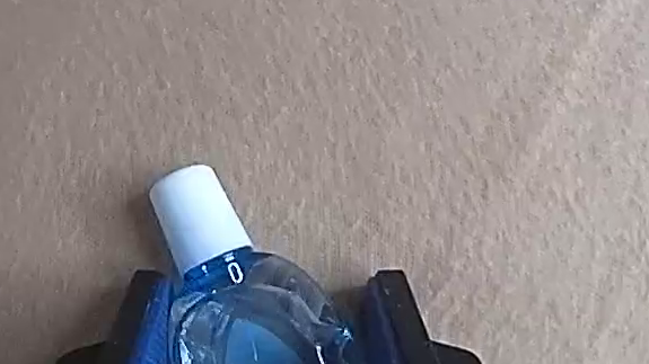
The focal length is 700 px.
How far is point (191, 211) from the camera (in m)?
0.12
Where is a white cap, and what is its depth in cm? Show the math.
Position in the image: (196, 216)
Opposite edges: (162, 229), (229, 201)
Span in the image = √((229 - 162)² + (229 - 201)²) = 73 px
Physical span ≈ 1.3 cm
Distance from the camera = focal length × physical span / span in the image = 700 × 1.3 / 73 = 12.5 cm
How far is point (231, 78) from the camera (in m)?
0.14
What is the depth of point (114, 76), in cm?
14.0
